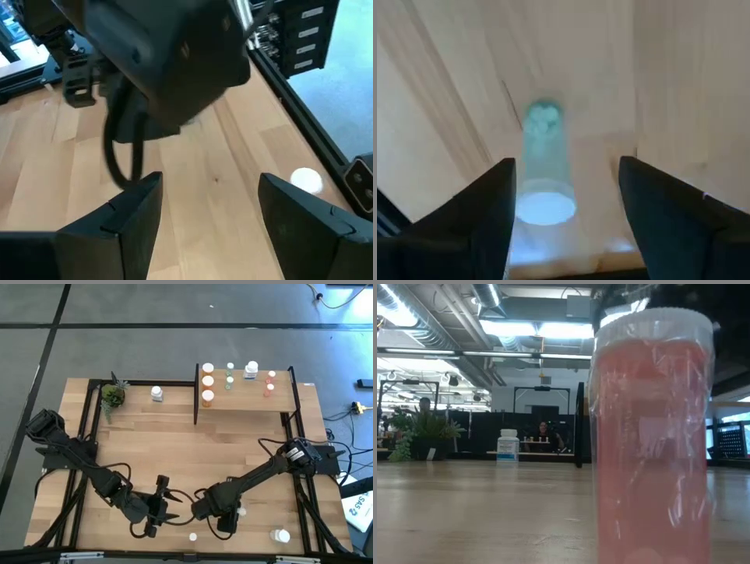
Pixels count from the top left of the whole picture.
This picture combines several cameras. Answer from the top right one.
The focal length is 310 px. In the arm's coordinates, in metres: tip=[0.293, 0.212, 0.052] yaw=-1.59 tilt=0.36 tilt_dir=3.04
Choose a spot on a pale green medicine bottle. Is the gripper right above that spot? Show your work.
Pale green medicine bottle: pixel (544, 163)
Going straight down, the gripper lands at: (568, 75)
Gap right in the image: about -0.011 m
Gap up in the image: about -0.018 m
Image right, in the arm's axes = (cos(yaw), sin(yaw)) = (cos(-1.59), sin(-1.59)) = (-0.019, -1.000)
Image up, in the arm's axes = (-sin(yaw), cos(yaw)) = (1.000, -0.019)
Move = gap right * image right + gap up * image up = -0.011 * (-0.019, -1.000) + (-0.018) * (1.000, -0.019) = (-0.018, 0.011) m
New position = tip + move = (0.293, 0.212) + (-0.018, 0.011) = (0.275, 0.223) m
Distance to move = sqrt((-0.018)^2 + 0.011^2) = 0.021 m
Lined up (within 0.02 m)? 0.021 >= 0.02, so no
